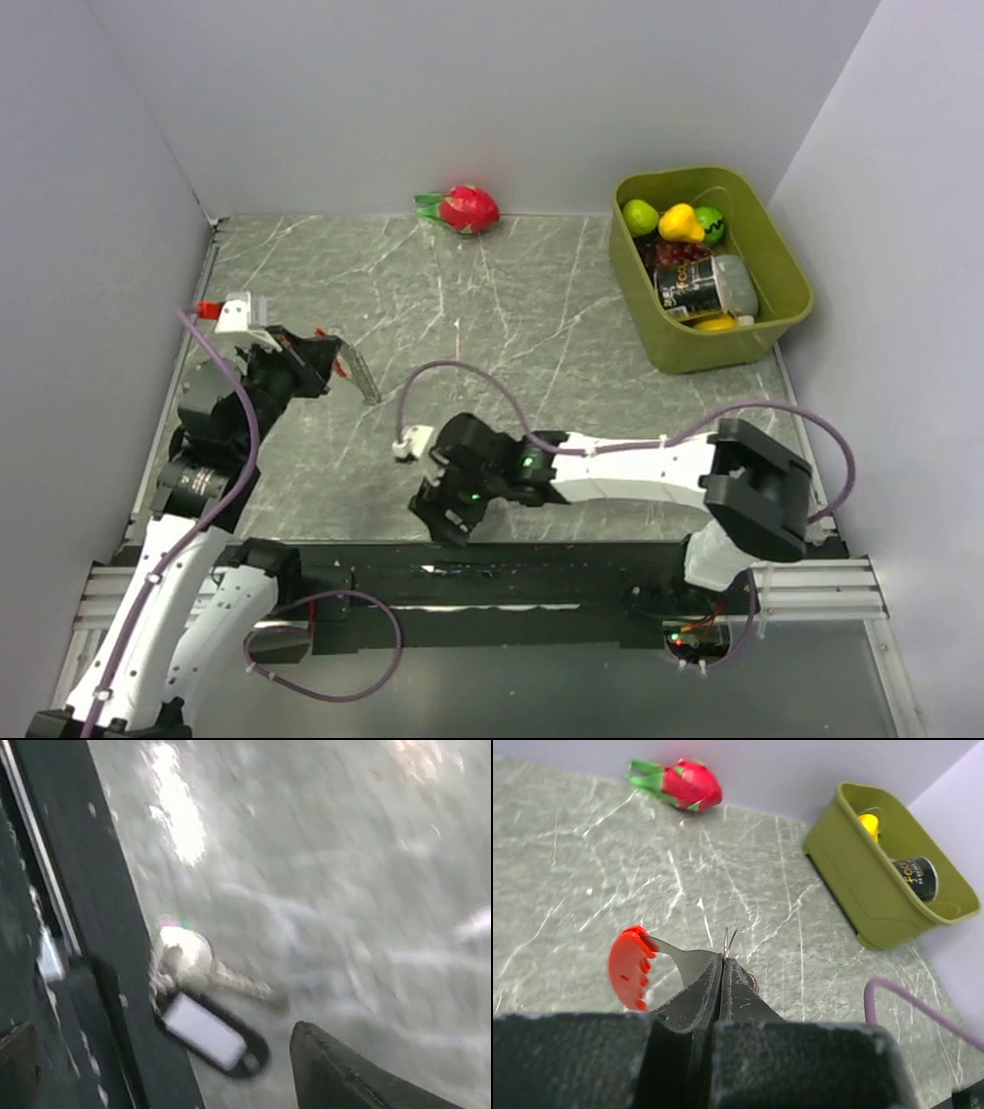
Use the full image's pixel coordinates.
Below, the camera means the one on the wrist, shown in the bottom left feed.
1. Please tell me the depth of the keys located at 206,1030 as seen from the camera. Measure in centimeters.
20.5 cm
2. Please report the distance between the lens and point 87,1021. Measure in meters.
0.213 m
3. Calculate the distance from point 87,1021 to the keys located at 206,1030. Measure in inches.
2.0 in
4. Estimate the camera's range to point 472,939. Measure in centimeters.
18.9 cm
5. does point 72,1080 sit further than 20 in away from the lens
nope
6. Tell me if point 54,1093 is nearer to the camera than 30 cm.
yep
